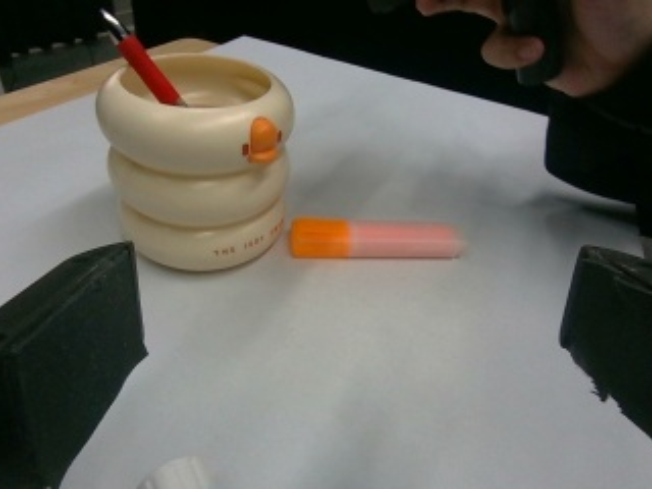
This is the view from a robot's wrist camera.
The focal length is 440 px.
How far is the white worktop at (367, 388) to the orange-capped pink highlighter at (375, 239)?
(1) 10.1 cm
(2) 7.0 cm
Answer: 1
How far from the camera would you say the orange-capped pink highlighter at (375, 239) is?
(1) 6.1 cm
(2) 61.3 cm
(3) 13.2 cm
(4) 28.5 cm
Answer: 4
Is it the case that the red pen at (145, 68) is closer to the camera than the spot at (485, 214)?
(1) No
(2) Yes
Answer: 2
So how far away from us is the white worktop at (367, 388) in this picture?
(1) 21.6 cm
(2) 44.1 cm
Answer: 1
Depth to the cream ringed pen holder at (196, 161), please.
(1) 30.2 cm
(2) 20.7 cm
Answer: 2
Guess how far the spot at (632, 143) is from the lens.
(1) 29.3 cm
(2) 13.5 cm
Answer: 1
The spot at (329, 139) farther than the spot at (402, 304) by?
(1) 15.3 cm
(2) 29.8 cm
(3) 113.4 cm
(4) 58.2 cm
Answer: 1
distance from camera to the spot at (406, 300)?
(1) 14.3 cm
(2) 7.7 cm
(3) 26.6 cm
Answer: 3
